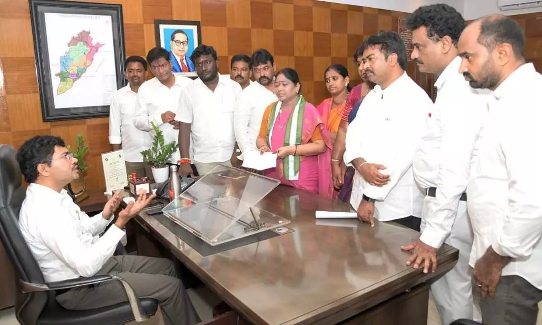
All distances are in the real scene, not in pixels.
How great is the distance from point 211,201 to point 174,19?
2519mm

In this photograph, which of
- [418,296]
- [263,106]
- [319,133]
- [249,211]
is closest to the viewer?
[418,296]

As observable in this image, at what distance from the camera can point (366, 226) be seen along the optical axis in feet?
6.12

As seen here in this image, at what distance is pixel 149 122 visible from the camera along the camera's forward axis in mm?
3436

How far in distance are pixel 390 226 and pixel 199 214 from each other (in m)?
0.96

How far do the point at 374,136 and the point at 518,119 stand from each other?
809 mm

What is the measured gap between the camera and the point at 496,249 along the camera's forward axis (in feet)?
4.37

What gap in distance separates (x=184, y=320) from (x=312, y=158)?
1.37m

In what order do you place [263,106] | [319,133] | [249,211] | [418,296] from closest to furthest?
1. [418,296]
2. [249,211]
3. [319,133]
4. [263,106]

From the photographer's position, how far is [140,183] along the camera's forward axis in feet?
8.86

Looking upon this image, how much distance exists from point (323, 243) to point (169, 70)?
2.53m

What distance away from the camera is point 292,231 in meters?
1.85

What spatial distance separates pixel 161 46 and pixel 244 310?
10.9 feet

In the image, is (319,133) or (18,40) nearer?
(319,133)

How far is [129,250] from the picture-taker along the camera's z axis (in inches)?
128

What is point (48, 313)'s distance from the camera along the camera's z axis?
1.76m

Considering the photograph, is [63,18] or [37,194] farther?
[63,18]

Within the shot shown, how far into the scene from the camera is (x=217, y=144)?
135 inches

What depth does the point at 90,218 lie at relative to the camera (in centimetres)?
220

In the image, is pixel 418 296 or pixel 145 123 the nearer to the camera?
pixel 418 296

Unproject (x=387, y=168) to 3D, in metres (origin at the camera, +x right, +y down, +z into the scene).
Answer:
(0.57, 0.03, 1.95)

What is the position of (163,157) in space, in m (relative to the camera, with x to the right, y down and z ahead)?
(-0.77, -0.04, 2.85)

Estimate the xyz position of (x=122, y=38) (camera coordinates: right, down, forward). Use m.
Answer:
(-1.39, -1.16, 3.74)
